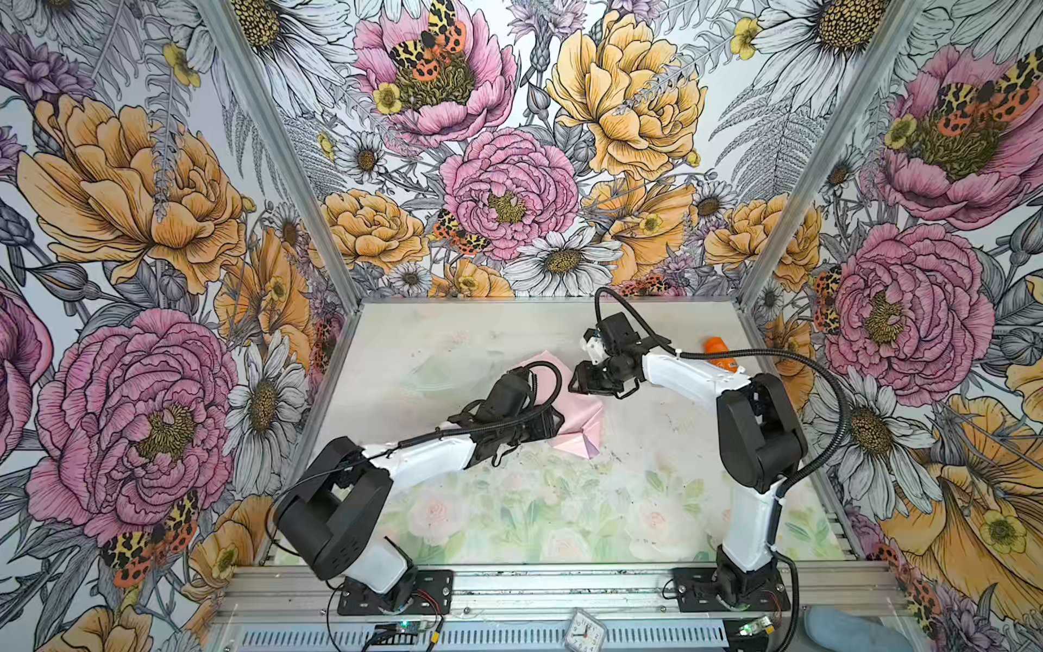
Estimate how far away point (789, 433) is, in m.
0.54
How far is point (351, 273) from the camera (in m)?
1.22
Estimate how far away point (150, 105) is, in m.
0.61
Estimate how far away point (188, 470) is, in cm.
67.8
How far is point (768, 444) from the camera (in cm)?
52.6
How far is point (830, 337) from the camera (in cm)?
94.1
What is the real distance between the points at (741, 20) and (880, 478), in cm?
91.2
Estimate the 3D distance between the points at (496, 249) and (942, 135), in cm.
91.4
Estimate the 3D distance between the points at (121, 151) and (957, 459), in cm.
133.1
